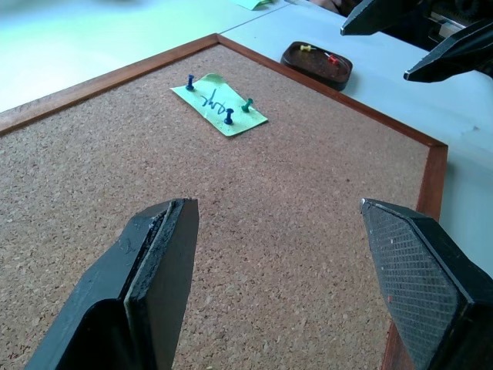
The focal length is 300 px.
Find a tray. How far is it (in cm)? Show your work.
Position in the image: (316, 75)
Endpoints: (287, 48), (349, 78)
Span in pixels = sqrt((349 - 287)^2 + (78 - 48)^2) = 69 px
True span: about 9.2 cm
Depth = focal length * true span / span in pixels = 300 * 9.2 / 69 = 40.0 cm
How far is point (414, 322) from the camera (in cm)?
7.2
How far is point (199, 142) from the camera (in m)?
0.233
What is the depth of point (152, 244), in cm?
7.0
